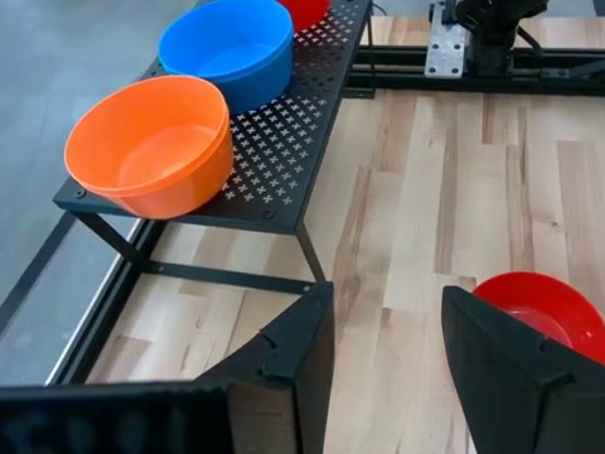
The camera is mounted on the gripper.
Q: How wide should I open the fingers to get around the orange mini bowl near <148, 144>?
(A) 116mm
(B) 254mm
A: A
